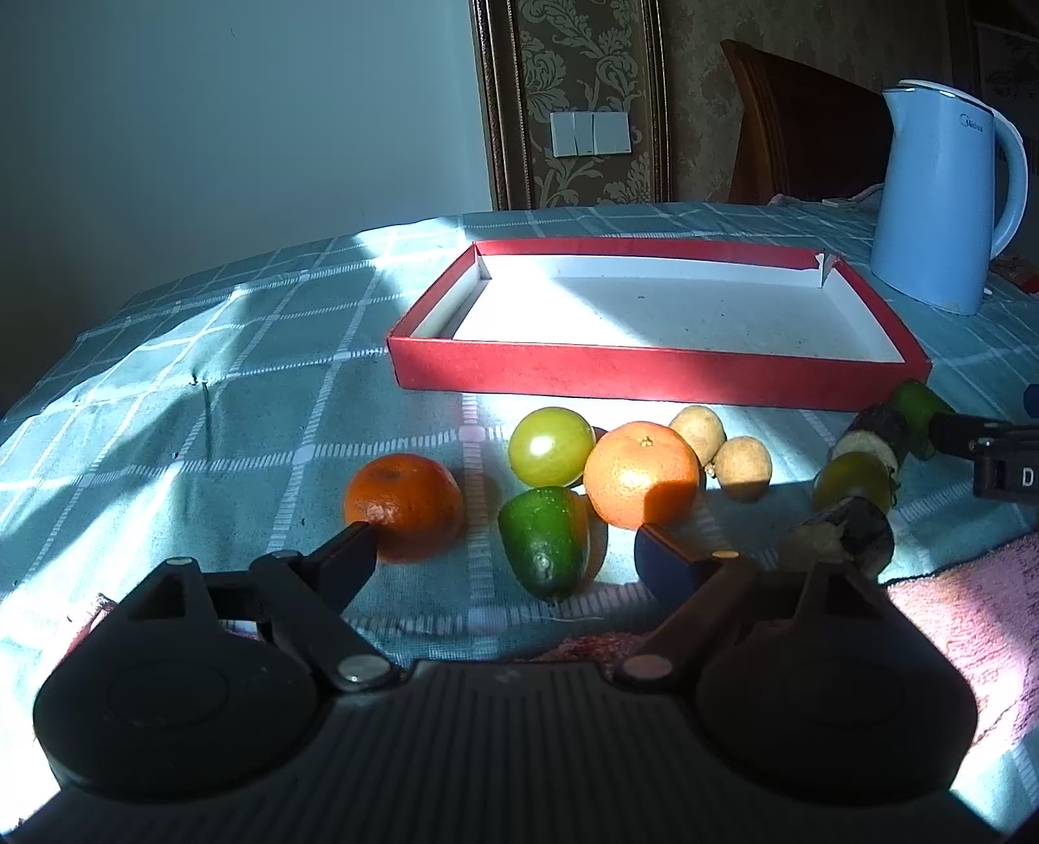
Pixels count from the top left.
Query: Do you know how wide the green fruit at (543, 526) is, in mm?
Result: I'd say 29 millimeters.
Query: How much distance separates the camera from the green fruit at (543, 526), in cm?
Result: Somewhere near 15.7 centimeters.
